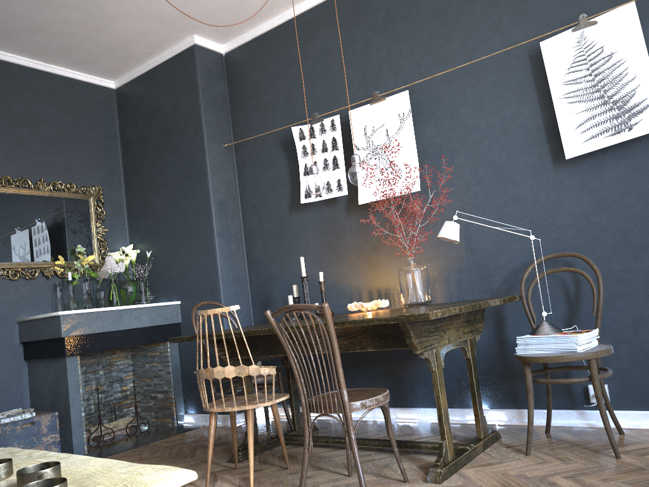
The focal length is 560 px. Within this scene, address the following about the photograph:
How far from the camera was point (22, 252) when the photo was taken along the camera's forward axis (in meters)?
4.17

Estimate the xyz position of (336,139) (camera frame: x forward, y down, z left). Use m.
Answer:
(3.84, -0.77, -0.08)

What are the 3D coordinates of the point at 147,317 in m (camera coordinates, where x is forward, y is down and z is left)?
(4.27, 0.49, 1.34)

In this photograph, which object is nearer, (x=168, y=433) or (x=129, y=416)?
(x=168, y=433)

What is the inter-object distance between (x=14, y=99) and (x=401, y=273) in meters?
3.29

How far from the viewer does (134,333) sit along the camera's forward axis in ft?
13.7

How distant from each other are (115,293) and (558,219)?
324 centimetres

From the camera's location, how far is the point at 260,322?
14.4ft

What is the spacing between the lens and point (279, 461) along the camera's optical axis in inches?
118

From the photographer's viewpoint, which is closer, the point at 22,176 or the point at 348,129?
the point at 348,129

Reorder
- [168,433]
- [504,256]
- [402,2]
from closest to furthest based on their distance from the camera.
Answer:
[504,256] < [402,2] < [168,433]

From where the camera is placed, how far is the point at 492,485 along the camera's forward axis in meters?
2.26

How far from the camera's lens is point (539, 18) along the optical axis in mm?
3125

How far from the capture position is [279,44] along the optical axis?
4279 mm

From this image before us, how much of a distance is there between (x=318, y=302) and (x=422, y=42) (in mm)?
1879

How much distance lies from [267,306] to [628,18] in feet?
9.72

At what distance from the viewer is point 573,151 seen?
2.93m

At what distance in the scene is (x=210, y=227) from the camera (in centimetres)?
430

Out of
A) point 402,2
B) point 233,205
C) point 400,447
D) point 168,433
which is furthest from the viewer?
point 233,205

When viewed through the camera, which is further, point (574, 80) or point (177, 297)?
point (177, 297)

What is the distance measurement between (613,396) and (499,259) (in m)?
0.92

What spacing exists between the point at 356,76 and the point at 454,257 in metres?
1.43

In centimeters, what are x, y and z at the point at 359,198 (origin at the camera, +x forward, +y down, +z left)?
(371, -36, -23)
